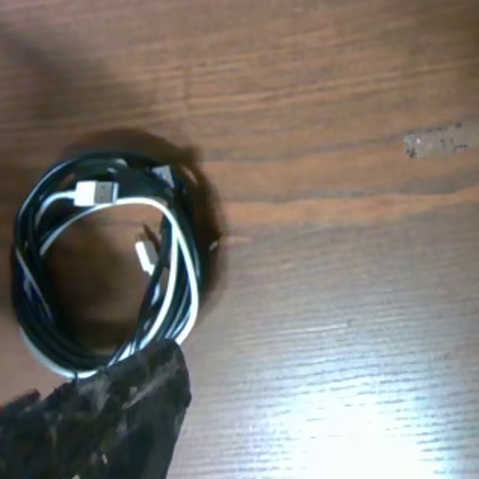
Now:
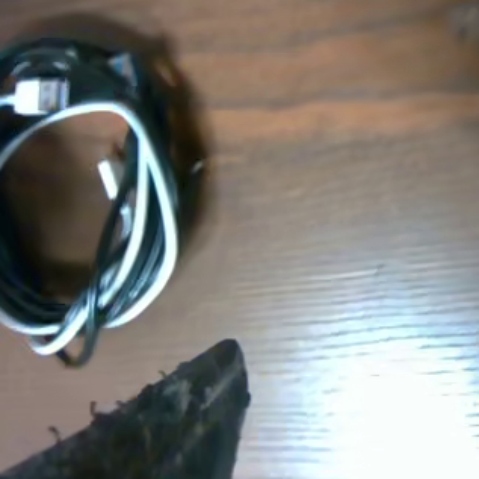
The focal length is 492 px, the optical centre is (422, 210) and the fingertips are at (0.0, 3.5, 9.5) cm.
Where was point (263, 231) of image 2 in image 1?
[262, 295]
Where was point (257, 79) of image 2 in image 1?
[262, 181]
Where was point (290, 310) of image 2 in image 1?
[281, 356]
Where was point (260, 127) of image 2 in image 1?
[263, 216]
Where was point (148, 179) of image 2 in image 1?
[178, 252]
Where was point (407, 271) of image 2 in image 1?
[370, 324]
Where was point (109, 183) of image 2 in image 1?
[143, 258]
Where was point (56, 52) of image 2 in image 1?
[110, 161]
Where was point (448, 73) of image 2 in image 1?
[402, 180]
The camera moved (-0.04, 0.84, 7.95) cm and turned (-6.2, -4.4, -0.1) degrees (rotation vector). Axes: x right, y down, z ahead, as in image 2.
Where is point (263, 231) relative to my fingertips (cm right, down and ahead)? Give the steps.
Match in image 1: (262, 295)
Lens distortion: small
Without the rotation = (262, 295) rotated by (6.2, 4.4, 0.1) degrees = (304, 239)
Disparity in x = 304 - 263 = 41 px
Pixels from centre = 304 - 422 = -118 px
Depth = (focal length × move right - pixels from centre × move ahead) / disparity = (492 × (-0.04) - (-118) × 7.95) / 41 = (-19.68 - (-938.1)) / 41 = 918.42 / 41 = 22.4 cm
Right of the camera = (x - centre x) × depth / focal length = (263 - 422) × 22.4 / 492 = -7.2 cm
Down from the camera = (y - centre y) × depth / focal length = (231 - 210) × 22.4 / 492 = 1.0 cm
Offset = (right, down, depth) - fingertips = (-7.2, 1.0, 22.4) - (0.0, 3.5, 9.5) = (-7.2, -2.5, 12.9) cm
Between the fingers? no
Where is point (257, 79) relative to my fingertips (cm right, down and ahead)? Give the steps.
Match in image 1: (262, 181)
Lens distortion: small
Without the rotation = (262, 181) rotated by (6.2, 4.4, 0.1) degrees = (301, 128)
Disparity in y = 128 - 79 = 49 px
Pixels from centre = 128 - 210 = -82 px
Depth = (focal length × move down - pixels from centre × move ahead) / disparity = (492 × 0.84 - (-82) × 7.95) / 49 = (413.28 - (-651.9)) / 49 = 1065.18 / 49 = 21.7 cm
Right of the camera = (x - centre x) × depth / focal length = (257 - 422) × 21.7 / 492 = -7.3 cm
Down from the camera = (y - centre y) × depth / focal length = (79 - 210) × 21.7 / 492 = -5.8 cm
Offset = (right, down, depth) - fingertips = (-7.3, -5.8, 21.7) - (0.0, 3.5, 9.5) = (-7.3, -9.3, 12.2) cm
Between the fingers? no
